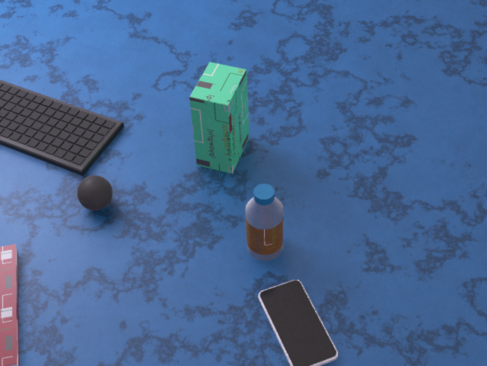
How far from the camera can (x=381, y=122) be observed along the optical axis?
4.664 feet

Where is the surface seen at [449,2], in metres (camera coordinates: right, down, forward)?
(0.420, -0.367, 1.644)

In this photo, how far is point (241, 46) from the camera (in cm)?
157.3

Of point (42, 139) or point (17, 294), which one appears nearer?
point (17, 294)

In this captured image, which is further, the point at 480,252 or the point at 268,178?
the point at 268,178

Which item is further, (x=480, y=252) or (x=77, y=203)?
(x=77, y=203)

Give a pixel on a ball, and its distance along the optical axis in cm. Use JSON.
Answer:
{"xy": [94, 192], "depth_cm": 126.7}

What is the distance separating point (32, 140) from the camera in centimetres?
139.4

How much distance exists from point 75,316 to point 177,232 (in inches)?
8.13

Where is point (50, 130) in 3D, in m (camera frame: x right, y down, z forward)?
(-0.338, -0.091, 1.413)

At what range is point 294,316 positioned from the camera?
1.154m

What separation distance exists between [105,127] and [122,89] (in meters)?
0.116

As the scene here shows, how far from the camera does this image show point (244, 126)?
1.356 m

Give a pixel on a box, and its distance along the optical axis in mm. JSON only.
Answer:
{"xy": [220, 117], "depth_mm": 1259}

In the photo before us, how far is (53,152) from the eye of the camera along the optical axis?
4.509 ft

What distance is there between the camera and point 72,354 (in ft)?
3.720

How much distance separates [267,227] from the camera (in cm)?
117.1

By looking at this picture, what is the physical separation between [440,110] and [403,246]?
0.316m

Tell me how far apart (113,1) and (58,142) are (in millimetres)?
429
